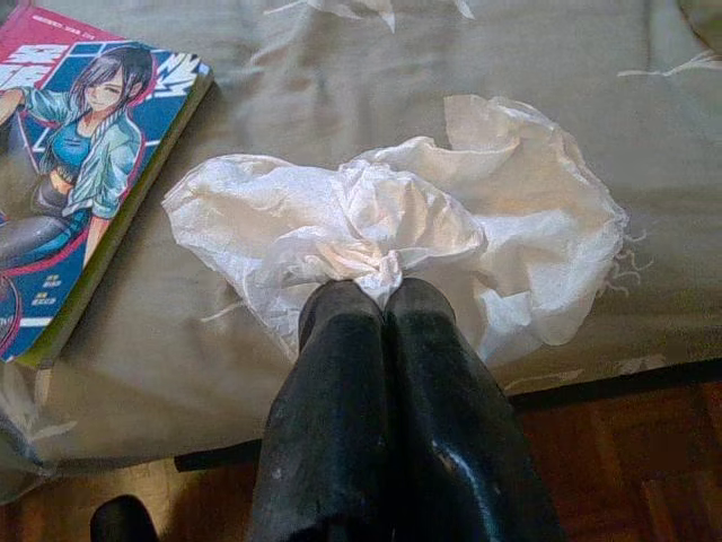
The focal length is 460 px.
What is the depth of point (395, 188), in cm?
11.1
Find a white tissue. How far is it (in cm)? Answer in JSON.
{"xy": [502, 219], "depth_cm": 12.6}
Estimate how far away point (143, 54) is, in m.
0.298
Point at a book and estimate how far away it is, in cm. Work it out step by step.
Pixel: (96, 102)
Edges: (12, 361), (112, 34)
Size in pixels = √((112 − 12)² + (361 − 34)²) = 342 px
Real size ≈ 21.7 cm
Distance = focal length × real size ÷ size in pixels = 460 × 21.7 ÷ 342 = 29.2 cm
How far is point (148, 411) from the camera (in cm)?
28.9
